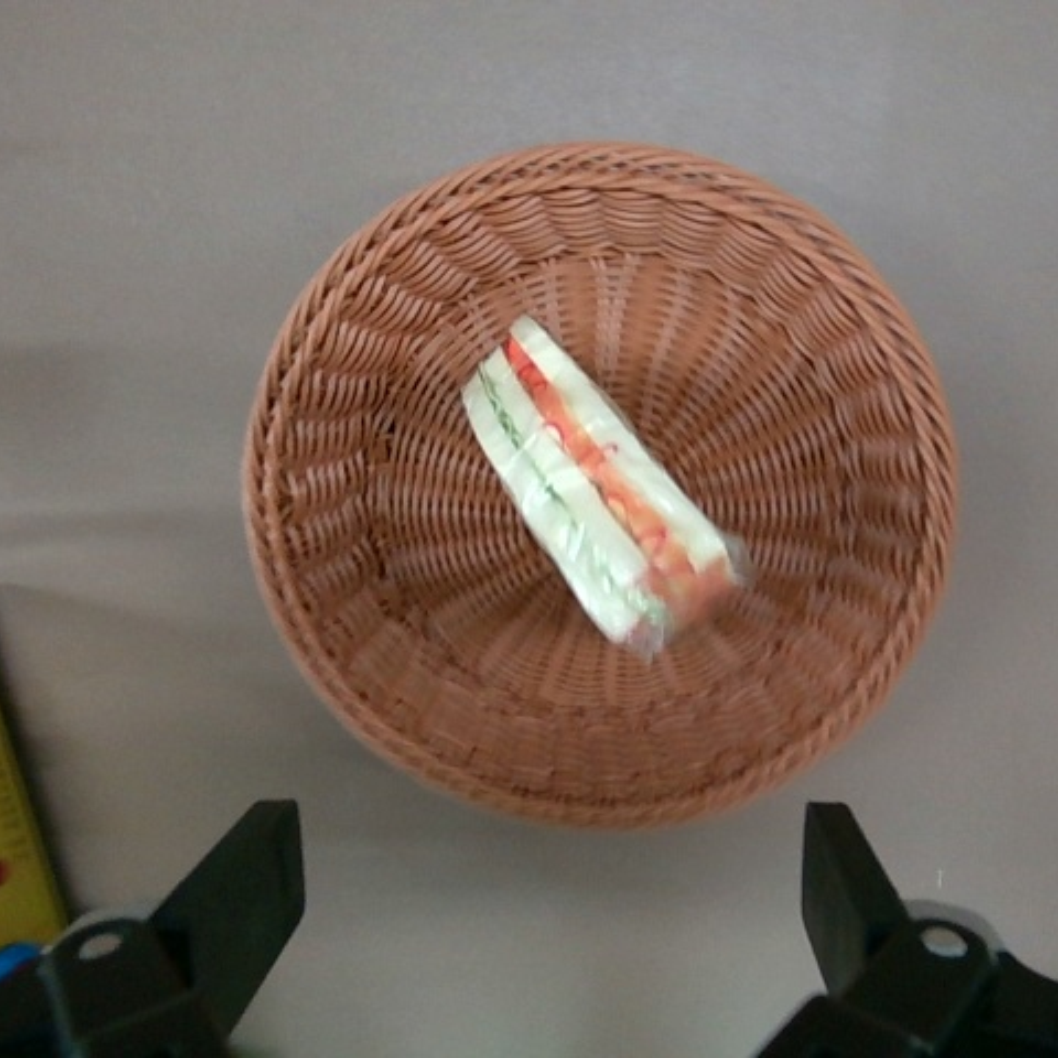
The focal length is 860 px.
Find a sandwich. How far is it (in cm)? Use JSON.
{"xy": [600, 490], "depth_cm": 29.5}
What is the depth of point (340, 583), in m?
0.388
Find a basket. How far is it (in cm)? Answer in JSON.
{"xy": [386, 726], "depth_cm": 38.4}
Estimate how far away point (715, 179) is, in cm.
30.9
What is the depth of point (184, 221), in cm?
36.5
